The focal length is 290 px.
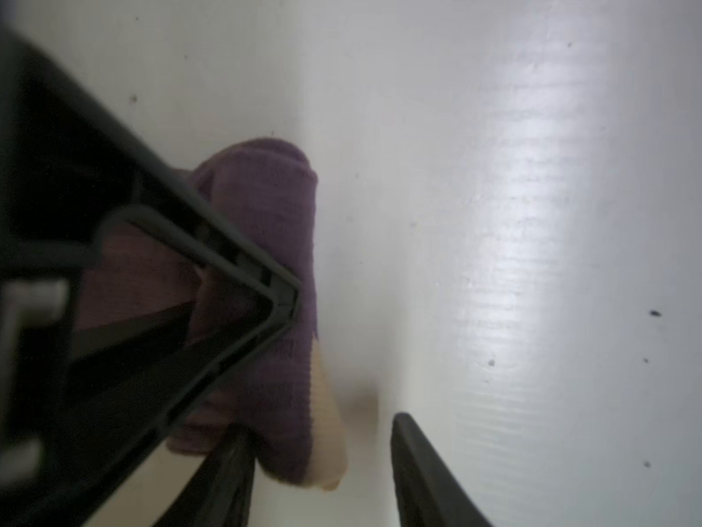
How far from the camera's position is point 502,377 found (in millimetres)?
113

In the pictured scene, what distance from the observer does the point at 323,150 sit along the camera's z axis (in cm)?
10.4

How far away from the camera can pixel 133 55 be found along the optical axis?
10.6cm

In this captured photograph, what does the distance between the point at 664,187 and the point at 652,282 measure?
0.027 meters

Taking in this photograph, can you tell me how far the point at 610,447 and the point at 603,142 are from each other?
9.8 cm

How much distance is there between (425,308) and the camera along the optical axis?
0.111 meters

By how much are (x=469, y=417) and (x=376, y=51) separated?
5.01 inches

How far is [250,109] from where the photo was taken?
0.343ft

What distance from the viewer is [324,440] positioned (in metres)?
0.097

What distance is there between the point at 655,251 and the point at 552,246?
0.028 metres

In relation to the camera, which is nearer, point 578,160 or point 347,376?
point 578,160

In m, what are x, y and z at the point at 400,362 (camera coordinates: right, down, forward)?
(0.019, 0.036, 0.116)

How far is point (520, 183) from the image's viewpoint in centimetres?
10.0

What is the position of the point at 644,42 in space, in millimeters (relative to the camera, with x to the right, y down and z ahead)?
(81, -58, 90)

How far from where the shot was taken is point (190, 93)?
10.6 cm

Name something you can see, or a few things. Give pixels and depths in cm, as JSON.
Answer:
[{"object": "bench", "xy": [510, 238], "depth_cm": 10.3}]

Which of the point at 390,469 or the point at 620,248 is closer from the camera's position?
the point at 620,248
